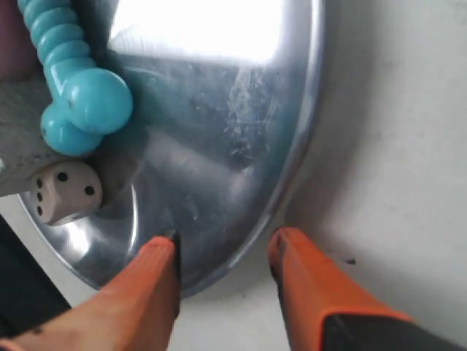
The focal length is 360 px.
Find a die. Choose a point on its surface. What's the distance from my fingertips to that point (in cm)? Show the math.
Where the fingertips would meet: pixel (230, 256), depth ≈ 12.0 cm
Die: pixel (67, 188), depth ≈ 19.1 cm
Ahead = object depth - fingertip depth = 19.1 - 12.0 = 7.1 cm
Right of the fingertips ≈ -8.7 cm
Down from the fingertips ≈ -1.7 cm
Total distance = √(ahead² + right² + down²) = √(7.1² + (-8.7)² + (-1.7)²) = 11.4 cm
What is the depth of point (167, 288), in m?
0.097
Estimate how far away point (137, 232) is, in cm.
19.0
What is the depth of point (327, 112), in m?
0.125
